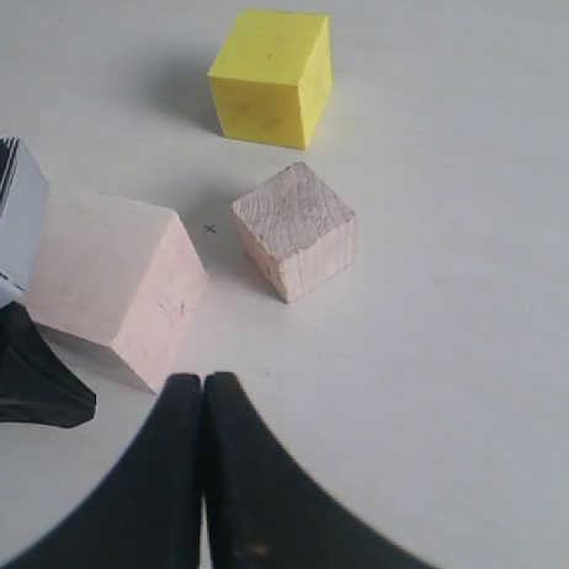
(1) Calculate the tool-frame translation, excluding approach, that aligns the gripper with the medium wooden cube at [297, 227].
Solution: Right 5.5 centimeters, down 2.7 centimeters
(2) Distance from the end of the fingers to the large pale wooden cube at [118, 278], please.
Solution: 17.9 centimeters
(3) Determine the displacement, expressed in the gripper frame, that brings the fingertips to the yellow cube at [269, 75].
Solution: Right 4.6 centimeters, up 4.4 centimeters, forward 27.8 centimeters
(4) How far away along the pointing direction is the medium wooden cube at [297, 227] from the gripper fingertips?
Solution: 20.3 centimeters
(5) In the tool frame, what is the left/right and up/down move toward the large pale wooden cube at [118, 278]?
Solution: Left 3.6 centimeters, down 4.2 centimeters
